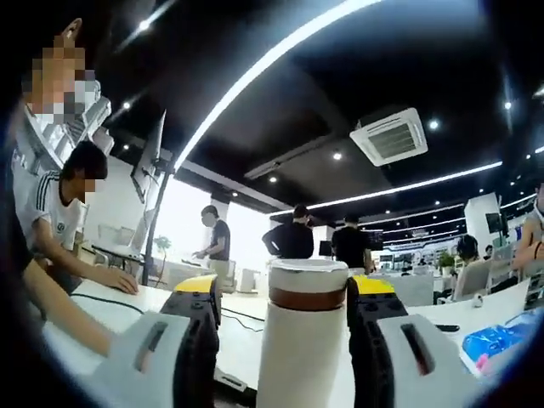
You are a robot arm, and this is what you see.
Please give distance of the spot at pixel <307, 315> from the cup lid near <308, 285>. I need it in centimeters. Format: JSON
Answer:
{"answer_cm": 2}
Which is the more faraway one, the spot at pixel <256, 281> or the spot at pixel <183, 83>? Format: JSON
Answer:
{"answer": "spot at pixel <256, 281>"}
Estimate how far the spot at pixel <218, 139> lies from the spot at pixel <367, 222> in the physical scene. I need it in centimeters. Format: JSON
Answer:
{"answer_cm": 514}
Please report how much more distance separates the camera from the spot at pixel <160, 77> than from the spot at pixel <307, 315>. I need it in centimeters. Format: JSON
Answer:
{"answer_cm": 162}
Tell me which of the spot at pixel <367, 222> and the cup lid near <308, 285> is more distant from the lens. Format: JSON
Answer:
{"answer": "spot at pixel <367, 222>"}
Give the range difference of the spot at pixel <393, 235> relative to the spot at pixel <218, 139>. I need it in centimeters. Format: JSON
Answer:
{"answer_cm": 257}
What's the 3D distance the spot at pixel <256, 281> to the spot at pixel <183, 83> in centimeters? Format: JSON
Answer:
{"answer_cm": 503}
